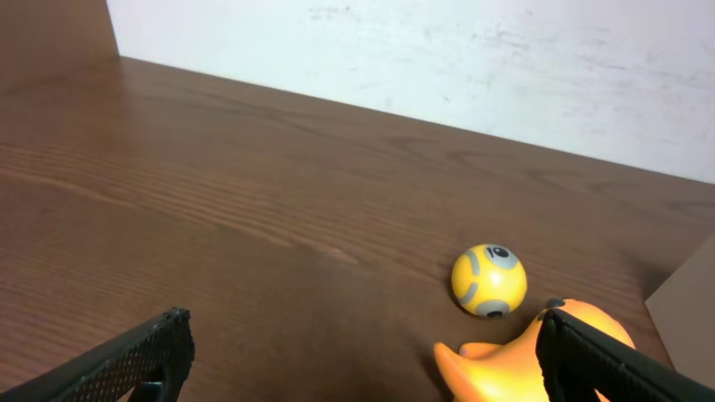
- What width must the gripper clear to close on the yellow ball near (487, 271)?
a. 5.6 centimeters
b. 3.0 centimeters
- a.
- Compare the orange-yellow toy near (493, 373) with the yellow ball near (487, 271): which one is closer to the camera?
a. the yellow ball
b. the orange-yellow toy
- b.
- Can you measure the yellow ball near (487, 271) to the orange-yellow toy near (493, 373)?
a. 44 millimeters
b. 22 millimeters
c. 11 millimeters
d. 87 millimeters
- d.
